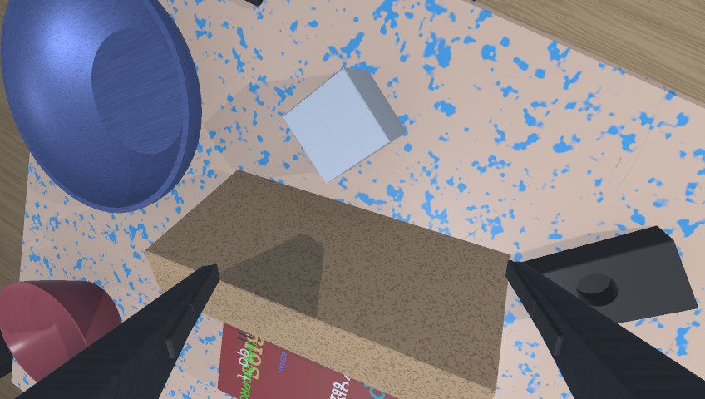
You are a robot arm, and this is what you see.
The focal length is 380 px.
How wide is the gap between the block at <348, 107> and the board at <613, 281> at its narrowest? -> approx. 9.2 centimeters
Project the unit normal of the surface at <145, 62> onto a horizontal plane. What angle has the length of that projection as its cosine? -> approx. 90°
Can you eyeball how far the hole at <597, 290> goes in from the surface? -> approx. 1.2 centimeters
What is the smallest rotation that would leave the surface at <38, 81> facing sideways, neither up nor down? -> approx. 35°
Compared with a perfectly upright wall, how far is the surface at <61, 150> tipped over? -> approx. 30°
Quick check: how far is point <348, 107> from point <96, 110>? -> approx. 20.5 centimeters
